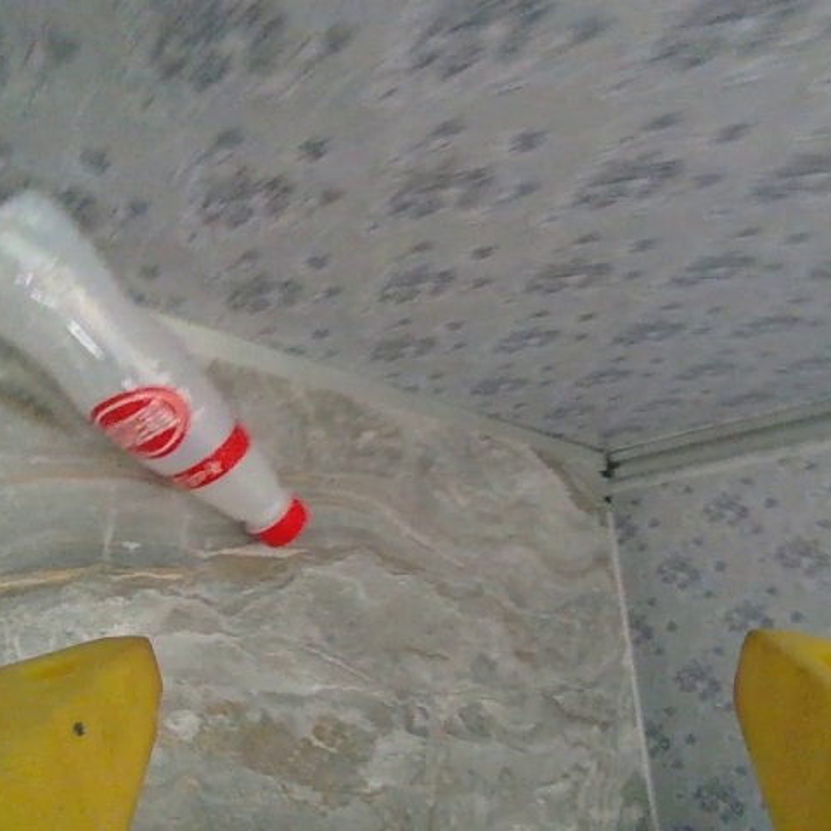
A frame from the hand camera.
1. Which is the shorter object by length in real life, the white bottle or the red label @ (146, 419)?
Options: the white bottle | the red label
the red label
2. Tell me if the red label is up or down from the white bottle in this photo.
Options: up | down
down
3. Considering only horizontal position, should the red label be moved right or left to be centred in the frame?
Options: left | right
right
